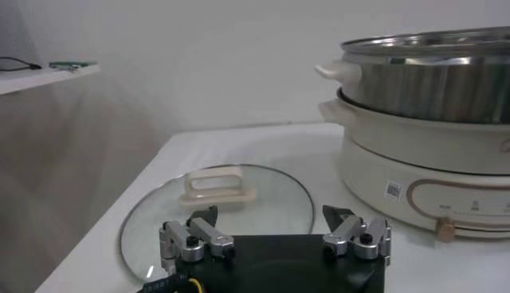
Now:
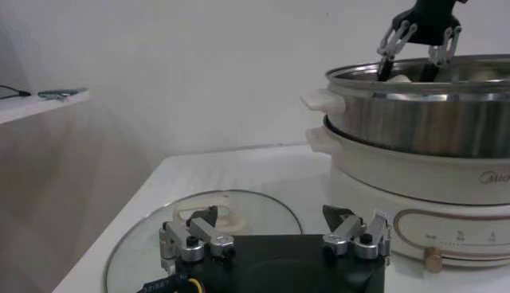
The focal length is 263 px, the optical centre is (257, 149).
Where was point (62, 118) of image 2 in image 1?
[73, 93]
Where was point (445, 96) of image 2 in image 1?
[468, 59]
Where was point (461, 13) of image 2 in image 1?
out of view
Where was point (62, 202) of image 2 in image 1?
[75, 177]
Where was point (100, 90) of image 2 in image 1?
[110, 64]
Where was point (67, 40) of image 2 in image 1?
[76, 12]
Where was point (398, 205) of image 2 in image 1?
[412, 176]
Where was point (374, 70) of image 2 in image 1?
[392, 43]
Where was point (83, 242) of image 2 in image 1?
[95, 216]
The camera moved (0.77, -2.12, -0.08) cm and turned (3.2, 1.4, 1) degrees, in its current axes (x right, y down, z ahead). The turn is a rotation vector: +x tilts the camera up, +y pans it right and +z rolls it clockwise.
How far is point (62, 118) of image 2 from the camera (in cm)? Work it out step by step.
Match in image 1: (73, 93)
Lens distortion: small
Without the rotation = (73, 93) rotated by (-3.2, -1.4, -1) degrees = (64, 111)
Parallax in y = 111 - 118 = -7 px, too small to triangulate
Estimated depth ~ 71.7 cm
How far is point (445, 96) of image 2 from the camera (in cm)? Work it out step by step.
Match in image 1: (468, 59)
Lens distortion: small
Without the rotation = (468, 59) rotated by (-3.2, -1.4, -1) degrees = (453, 73)
Parallax in y = 73 - 96 = -23 px
Pixels from centre = 73 - 149 = -76 px
Depth = (focal length * move down - pixels from centre * move ahead) / parallax = (263 * (-2.12) - (-76) * (-0.08)) / (-23) = (-557.56 - 6.08) / (-23) = -563.64 / (-23) = 24.5 cm
